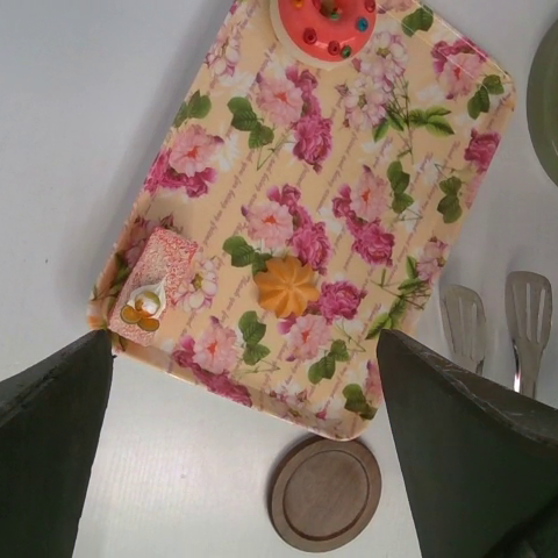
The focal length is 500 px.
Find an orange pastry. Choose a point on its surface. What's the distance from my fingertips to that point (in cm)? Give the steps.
Where the fingertips would meet: at (245, 340), depth ≈ 14.9 cm
Orange pastry: at (286, 290), depth ≈ 32.6 cm
Forward = object depth − fingertip depth = 32.6 − 14.9 = 17.7 cm
Right of the fingertips ≈ 2.5 cm
Down from the fingertips ≈ -1.2 cm
Total distance = √(forward² + right² + down²) = √(17.7² + 2.5² + (-1.2)²) = 17.9 cm
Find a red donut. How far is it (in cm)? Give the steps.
Position in the image: (324, 28)
Edge pixels: (276, 33), (372, 33)
Apparent span = 372 − 276 = 96 px
Real span ≈ 6.0 cm
Distance = focal length × real span / apparent span = 500 × 6.0 / 96 = 31.2 cm
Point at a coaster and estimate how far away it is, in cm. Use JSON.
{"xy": [328, 473], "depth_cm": 36.2}
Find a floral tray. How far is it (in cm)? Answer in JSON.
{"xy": [321, 165], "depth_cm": 33.8}
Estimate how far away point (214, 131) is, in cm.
31.7
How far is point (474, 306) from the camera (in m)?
0.35
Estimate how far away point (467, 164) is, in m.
0.37
